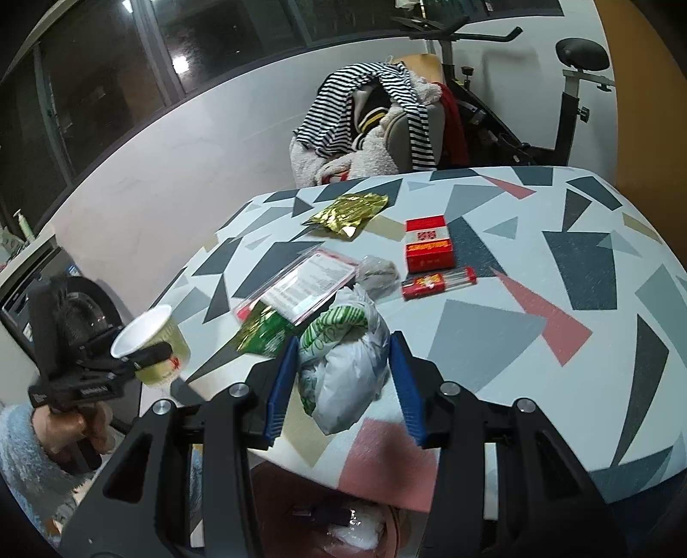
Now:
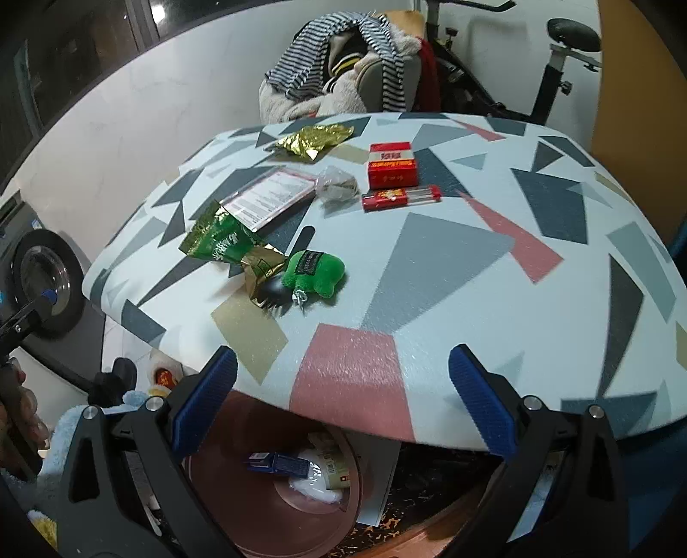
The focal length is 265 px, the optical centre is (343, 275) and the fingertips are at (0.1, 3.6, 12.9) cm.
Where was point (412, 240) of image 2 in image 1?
[450, 331]
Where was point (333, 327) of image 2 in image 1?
[378, 422]
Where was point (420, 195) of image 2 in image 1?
[457, 280]
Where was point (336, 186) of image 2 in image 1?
[376, 275]
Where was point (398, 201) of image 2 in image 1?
[436, 287]
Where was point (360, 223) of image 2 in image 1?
[401, 313]
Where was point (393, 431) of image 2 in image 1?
[425, 503]
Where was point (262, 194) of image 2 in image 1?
[304, 278]
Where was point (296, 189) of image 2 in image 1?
[337, 275]
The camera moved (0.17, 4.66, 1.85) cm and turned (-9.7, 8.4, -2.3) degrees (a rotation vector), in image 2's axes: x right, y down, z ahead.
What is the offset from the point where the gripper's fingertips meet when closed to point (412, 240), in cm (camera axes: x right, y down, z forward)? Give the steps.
Match in image 1: (450, 331)
Lens distortion: too large to triangulate
Depth: about 23.1 cm
Right of the camera: about 6.2 cm
Down from the camera: about -3.1 cm
From the fingertips = (right, down, depth) - fingertips = (6.2, -3.1, 23.1) - (0.1, 3.6, 12.9) = (6.1, -6.7, 10.2) cm
Would closing now pinch that exact spot? no
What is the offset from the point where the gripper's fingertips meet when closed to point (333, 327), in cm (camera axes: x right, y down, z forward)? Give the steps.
Match in image 1: (378, 422)
Lens distortion: too large to triangulate
Depth: about 19.0 cm
Right of the camera = (x - centre x) * depth / focal length = (333 - 343) * 19.0 / 265 = -0.7 cm
Down from the camera = (y - centre y) * depth / focal length = (327 - 275) * 19.0 / 265 = 3.7 cm
From the fingertips = (right, down, depth) - fingertips = (-0.7, 3.7, 19.0) - (0.1, 3.6, 12.9) = (-0.8, 0.1, 6.1) cm
Would closing now pinch that exact spot? no
